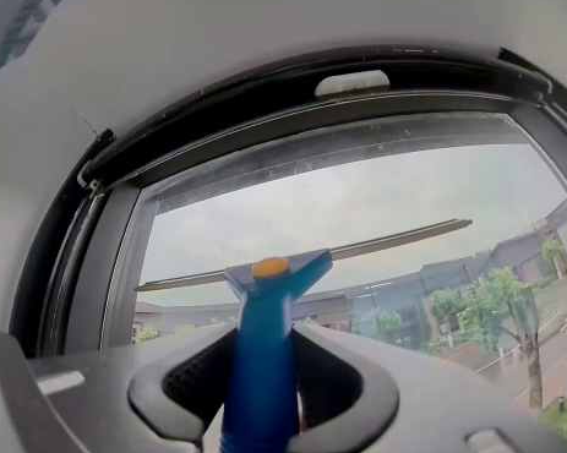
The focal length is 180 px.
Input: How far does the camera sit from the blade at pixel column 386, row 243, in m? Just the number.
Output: 0.188
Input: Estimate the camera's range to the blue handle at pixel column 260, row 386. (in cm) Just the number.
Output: 6.4
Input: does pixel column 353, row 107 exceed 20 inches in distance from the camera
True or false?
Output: False.
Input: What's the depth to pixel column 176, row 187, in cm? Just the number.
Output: 28.9
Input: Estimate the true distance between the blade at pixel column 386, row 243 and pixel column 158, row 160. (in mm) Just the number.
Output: 280
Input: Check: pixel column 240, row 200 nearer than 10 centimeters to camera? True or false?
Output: False.
